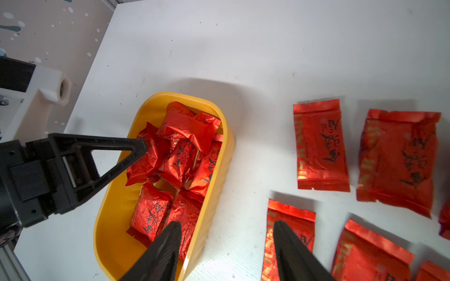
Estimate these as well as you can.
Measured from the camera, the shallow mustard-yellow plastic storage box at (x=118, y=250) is 23.3 cm away.
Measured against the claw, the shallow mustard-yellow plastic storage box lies left.
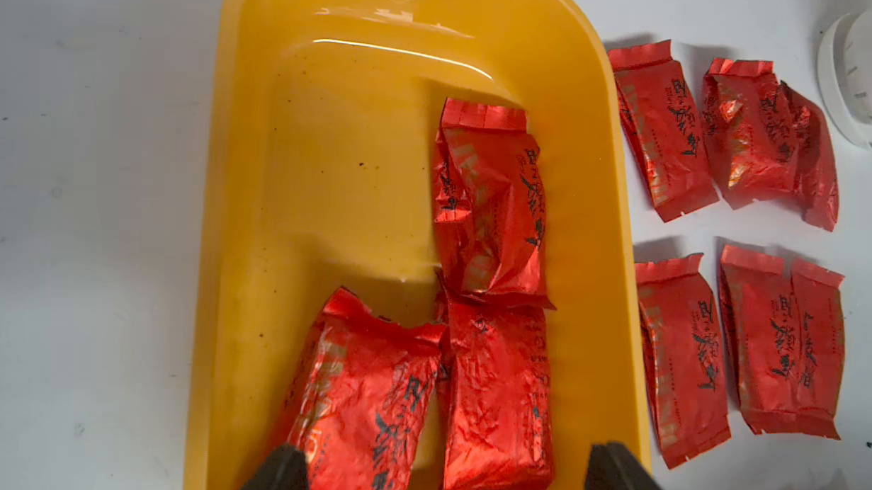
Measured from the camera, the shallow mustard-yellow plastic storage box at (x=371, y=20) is 22.8 cm away.
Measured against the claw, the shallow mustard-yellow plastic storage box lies left.
